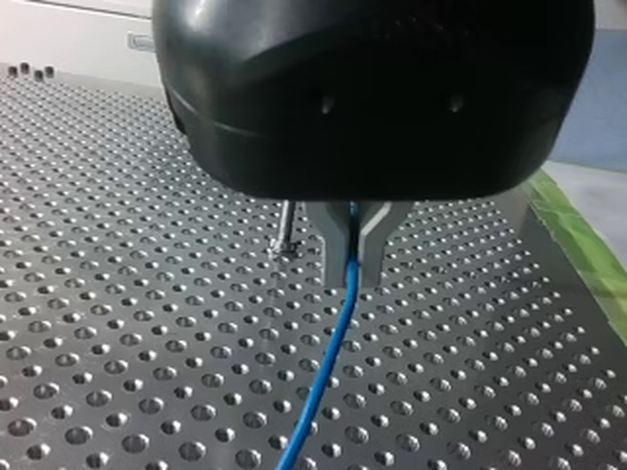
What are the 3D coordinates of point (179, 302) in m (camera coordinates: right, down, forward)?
(-0.067, 0.034, 0.296)

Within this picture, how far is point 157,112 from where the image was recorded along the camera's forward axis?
2.045 ft

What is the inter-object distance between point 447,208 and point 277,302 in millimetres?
226

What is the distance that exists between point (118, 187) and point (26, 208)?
0.231 feet

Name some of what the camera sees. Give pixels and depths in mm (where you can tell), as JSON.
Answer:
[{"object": "perforated table", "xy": [79, 324], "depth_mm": 267}, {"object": "blue cable", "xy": [328, 363]}, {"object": "thin post", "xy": [285, 228], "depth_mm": 364}]

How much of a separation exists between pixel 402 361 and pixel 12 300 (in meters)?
0.186

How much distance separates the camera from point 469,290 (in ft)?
1.178

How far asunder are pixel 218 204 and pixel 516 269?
0.209 m

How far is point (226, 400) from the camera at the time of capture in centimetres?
23.8

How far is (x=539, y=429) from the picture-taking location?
0.827 ft

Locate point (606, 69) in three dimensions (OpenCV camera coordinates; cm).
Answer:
(49.3, -27.8, 102.3)

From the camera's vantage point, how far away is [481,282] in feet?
1.218

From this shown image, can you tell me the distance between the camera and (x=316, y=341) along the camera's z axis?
0.287 m

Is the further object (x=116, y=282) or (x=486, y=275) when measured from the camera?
(x=486, y=275)

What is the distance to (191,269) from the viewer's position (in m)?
0.330

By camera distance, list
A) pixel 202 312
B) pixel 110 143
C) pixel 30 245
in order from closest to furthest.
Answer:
pixel 202 312 < pixel 30 245 < pixel 110 143

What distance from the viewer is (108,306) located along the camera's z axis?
284mm

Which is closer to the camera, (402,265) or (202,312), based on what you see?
(202,312)
